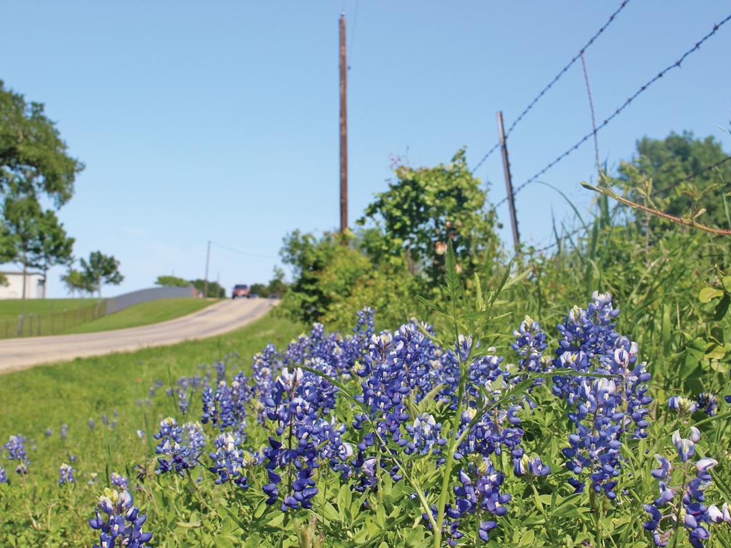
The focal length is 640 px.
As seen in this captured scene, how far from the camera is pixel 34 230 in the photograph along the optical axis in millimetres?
76175

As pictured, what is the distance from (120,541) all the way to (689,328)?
140 inches

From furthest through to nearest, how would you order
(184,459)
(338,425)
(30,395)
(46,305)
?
1. (46,305)
2. (30,395)
3. (184,459)
4. (338,425)

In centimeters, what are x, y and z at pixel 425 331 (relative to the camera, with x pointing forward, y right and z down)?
(193, 18, 17)

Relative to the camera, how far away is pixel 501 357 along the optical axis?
2.58m

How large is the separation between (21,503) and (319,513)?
2858 mm

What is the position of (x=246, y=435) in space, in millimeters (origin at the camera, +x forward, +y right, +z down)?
(3491, -656, 888)

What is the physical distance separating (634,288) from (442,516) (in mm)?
3606

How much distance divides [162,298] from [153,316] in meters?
23.0

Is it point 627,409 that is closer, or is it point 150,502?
point 627,409

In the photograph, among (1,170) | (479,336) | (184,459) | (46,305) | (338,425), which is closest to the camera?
(479,336)

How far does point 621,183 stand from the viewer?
6527mm

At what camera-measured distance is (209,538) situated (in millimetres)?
2348

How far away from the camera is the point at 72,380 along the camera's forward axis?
50.0ft

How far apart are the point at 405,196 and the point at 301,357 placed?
5.43 meters

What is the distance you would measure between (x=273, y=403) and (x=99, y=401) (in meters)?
11.5

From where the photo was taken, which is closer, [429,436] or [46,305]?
[429,436]

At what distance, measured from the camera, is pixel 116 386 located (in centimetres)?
1406

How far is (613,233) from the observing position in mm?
5790

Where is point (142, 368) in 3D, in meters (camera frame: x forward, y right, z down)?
(16.27, -5.75, 2.43)

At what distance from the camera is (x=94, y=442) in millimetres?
7589

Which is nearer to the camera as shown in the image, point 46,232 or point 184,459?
point 184,459

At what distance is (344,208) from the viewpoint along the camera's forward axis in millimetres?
17116
